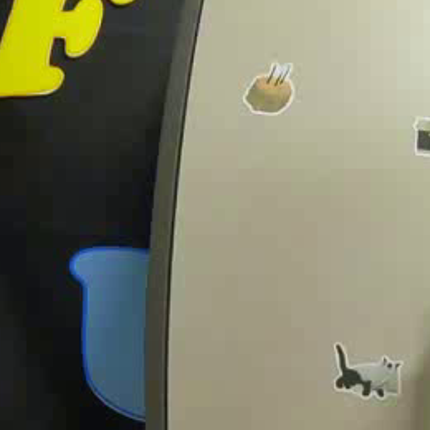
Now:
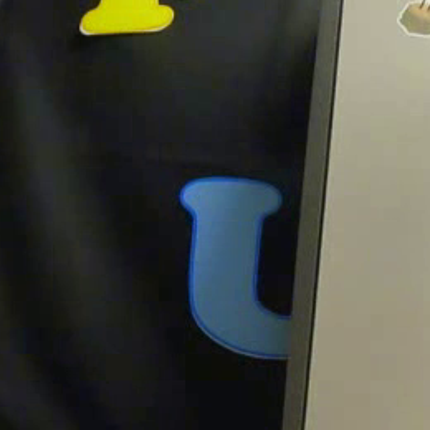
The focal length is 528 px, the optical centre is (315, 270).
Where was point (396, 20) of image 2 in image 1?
[241, 97]
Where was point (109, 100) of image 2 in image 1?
[1, 166]
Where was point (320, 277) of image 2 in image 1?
[169, 366]
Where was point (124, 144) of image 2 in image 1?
[15, 210]
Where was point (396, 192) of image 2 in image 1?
[239, 280]
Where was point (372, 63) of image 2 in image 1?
[216, 147]
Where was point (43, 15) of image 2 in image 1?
out of view
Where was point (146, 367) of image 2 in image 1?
out of view
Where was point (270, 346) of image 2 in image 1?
hidden
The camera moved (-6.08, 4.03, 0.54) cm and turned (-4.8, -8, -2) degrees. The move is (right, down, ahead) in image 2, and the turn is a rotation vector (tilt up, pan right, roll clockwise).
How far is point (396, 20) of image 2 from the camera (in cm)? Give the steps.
Same point in image 1: (241, 97)
Lens distortion: too large to triangulate
Depth: about 36.9 cm
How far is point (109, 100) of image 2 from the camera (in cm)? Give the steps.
Same point in image 1: (1, 166)
Lens distortion: too large to triangulate
Depth: about 76.3 cm
